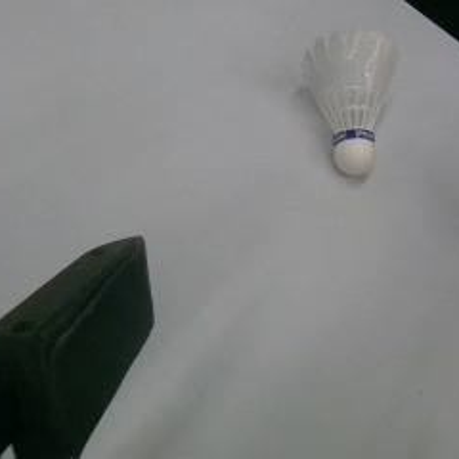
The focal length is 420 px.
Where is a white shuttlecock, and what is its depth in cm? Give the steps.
Location: (350, 60)
Edge pixels: (310, 91), (379, 106)
Size in pixels = sqrt((379 - 310)**2 + (106 - 91)**2) = 71 px
Actual size ~ 4.5 cm
Depth = focal length * actual size / size in pixels = 420 * 4.5 / 71 = 26.6 cm
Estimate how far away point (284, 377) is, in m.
0.19
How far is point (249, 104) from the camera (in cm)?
26.7
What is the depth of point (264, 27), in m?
0.31
